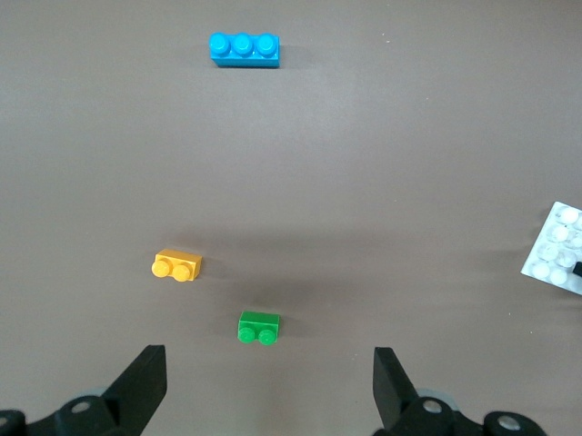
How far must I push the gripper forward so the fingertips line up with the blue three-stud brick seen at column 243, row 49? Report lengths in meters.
0.323 meters
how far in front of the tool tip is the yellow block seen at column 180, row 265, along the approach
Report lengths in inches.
14.0 inches
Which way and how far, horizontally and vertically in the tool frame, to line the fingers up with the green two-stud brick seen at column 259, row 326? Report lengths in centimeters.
left by 4.4 centimeters, down by 13.5 centimeters
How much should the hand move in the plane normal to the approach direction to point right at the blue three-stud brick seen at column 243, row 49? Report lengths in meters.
left by 0.057 meters, up by 0.263 meters
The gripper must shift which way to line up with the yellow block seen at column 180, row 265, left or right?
left
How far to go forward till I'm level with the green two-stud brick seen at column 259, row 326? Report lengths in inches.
14.8 inches
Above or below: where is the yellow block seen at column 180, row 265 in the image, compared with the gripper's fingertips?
above
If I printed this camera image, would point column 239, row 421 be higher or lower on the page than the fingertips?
lower
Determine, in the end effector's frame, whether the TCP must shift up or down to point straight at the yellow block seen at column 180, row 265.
down
